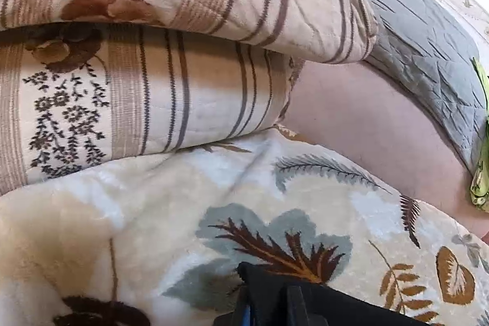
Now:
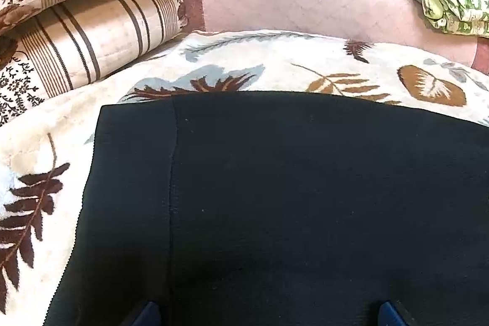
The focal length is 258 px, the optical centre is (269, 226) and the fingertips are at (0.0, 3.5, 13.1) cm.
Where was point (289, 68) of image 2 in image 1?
[368, 249]
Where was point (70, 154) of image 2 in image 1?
[138, 289]
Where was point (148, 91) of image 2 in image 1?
[244, 235]
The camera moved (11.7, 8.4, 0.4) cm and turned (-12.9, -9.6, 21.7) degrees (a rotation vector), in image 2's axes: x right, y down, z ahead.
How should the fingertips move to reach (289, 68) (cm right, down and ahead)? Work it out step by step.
Match in image 1: (368, 249)
Lens distortion: significant, but it mostly cancels in the depth
Corrected for the turn = (368, 249) rotated by (12.9, 9.6, -21.7) degrees = (414, 140)
Disparity in x = 414 - 289 = 125 px
Pixels from centre = 414 - 269 = 145 px
Depth = (focal length * move right - pixels from centre * move ahead) / disparity = (258 * 11.7 - 145 * 0.4) / 125 = (3018.6 - 58) / 125 = 2960.6 / 125 = 23.7 cm
Right of the camera ≈ 2.1 cm
Down from the camera ≈ -16.8 cm
From the fingertips = (right, down, depth) - fingertips = (2.1, -16.8, 23.7) - (0.0, 3.5, 13.1) = (2.1, -20.3, 10.6) cm
Between the fingers? no
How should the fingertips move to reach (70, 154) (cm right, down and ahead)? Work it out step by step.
Match in image 1: (138, 289)
Lens distortion: too large to triangulate
Estimated depth ≈ 14.7 cm
Right of the camera ≈ -15.0 cm
Down from the camera ≈ -5.5 cm
From the fingertips = (right, down, depth) - fingertips = (-15.0, -5.5, 14.7) - (0.0, 3.5, 13.1) = (-15.0, -9.0, 1.6) cm
Between the fingers? no
